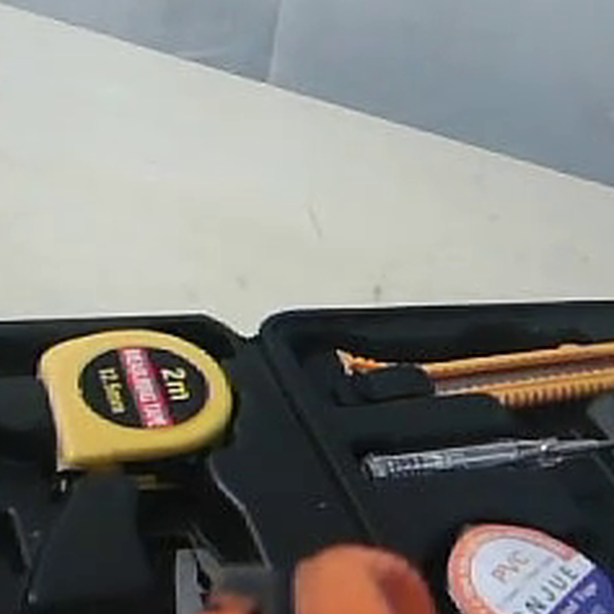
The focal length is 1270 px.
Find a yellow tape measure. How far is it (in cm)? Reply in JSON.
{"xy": [138, 395], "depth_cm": 37.2}
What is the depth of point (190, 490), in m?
0.36
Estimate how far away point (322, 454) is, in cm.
37.5
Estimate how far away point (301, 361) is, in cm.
42.7
